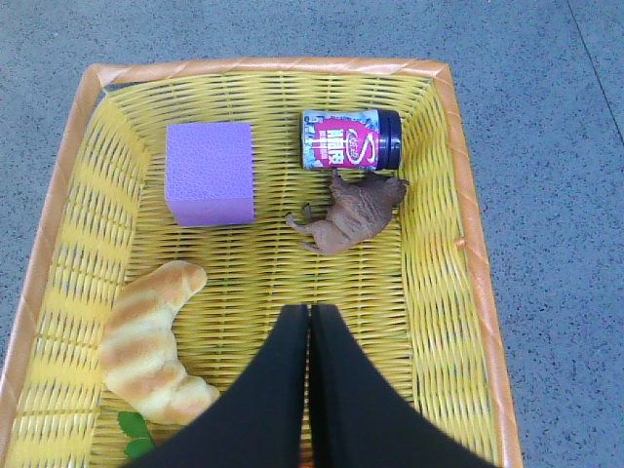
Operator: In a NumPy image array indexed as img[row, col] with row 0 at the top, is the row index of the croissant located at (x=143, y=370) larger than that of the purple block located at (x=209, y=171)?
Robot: Yes.
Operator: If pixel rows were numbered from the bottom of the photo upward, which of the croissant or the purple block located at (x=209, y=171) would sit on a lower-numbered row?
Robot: The croissant.
